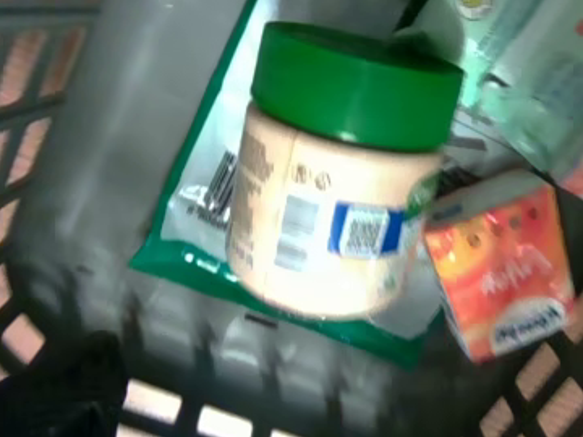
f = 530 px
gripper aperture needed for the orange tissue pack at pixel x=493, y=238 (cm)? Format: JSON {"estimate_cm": 5.2}
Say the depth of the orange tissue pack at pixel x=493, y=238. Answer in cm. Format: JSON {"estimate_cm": 20.2}
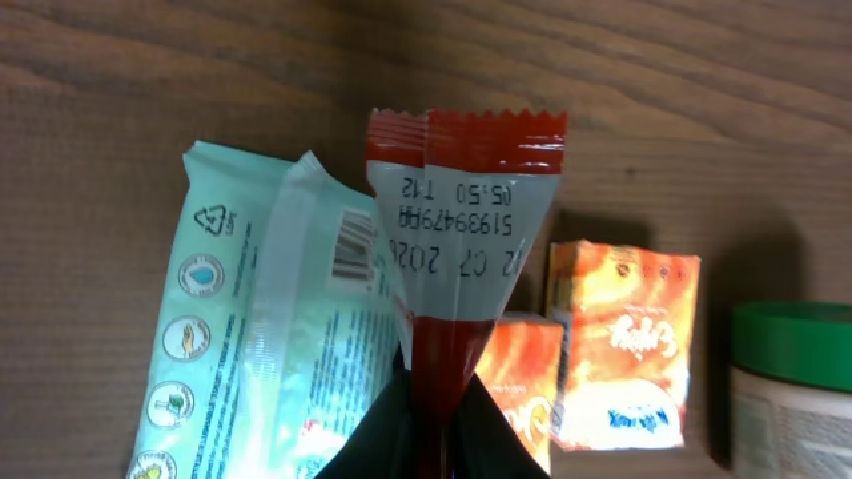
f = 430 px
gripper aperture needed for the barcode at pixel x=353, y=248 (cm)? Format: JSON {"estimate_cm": 1.1}
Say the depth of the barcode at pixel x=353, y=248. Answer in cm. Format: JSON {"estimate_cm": 13.9}
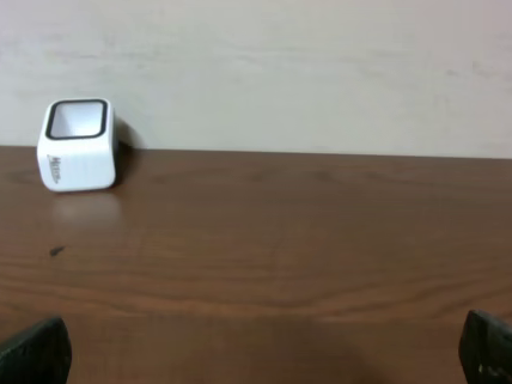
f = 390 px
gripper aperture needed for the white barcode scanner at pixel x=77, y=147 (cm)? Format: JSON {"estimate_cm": 9.0}
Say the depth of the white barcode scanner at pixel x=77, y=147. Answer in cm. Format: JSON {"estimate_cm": 46.6}
